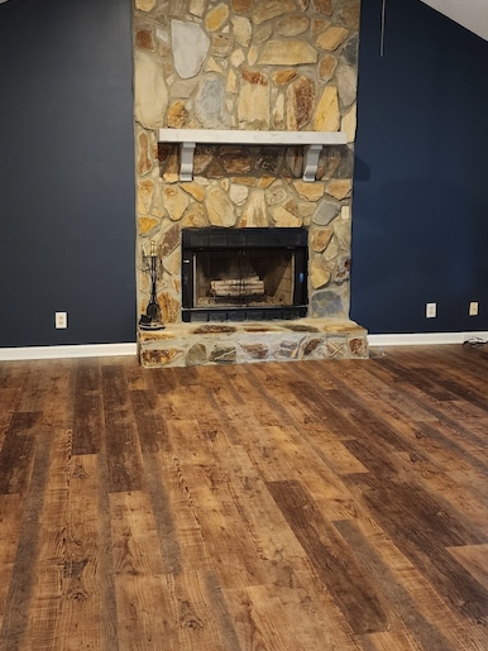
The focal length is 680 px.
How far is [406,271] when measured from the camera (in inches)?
218

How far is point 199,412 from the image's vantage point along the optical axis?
3.92m

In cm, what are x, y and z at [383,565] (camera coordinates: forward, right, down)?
(240, 48, 83)

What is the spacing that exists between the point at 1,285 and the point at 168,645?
351cm

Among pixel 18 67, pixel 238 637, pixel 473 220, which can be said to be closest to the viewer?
pixel 238 637

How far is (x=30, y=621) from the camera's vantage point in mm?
2034

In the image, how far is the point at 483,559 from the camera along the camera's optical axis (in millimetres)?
2456

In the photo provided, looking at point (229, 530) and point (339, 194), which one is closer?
point (229, 530)

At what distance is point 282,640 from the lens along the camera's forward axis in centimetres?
200

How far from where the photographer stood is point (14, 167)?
15.6ft

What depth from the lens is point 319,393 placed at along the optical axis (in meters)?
4.30

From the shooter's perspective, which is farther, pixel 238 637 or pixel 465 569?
pixel 465 569

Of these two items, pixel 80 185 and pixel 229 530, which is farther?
pixel 80 185

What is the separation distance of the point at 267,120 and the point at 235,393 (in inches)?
84.2

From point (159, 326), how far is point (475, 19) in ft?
10.7

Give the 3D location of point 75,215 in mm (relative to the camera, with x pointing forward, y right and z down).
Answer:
(4899, -1237, -807)

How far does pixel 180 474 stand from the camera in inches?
122

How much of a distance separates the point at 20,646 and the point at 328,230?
400 cm

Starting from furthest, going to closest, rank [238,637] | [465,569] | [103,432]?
[103,432], [465,569], [238,637]

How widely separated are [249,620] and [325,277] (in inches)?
142

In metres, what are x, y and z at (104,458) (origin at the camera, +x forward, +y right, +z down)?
(3.25, -0.67, 0.63)

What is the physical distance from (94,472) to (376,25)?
3.97 meters

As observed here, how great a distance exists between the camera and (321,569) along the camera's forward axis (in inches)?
93.3
